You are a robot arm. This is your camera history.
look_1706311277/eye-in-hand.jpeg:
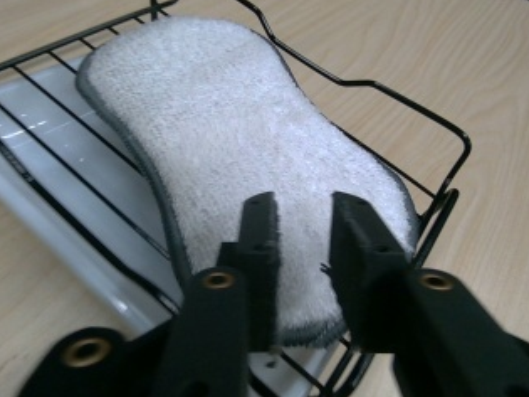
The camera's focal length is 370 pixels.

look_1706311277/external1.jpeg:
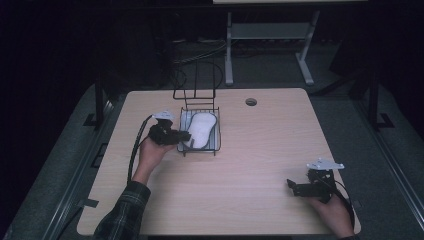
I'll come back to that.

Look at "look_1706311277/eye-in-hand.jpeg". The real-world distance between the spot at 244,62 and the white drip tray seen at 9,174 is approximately 119 millimeters.
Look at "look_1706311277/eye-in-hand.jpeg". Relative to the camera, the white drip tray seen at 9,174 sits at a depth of 167 millimeters.
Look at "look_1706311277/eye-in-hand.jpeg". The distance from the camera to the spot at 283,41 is 282 millimeters.
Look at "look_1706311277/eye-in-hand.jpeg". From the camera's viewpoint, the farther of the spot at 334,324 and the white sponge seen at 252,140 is the white sponge seen at 252,140.
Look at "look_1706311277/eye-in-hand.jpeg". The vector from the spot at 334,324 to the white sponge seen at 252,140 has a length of 79 millimeters.
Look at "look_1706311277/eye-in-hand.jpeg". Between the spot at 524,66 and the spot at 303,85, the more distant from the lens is the spot at 524,66.
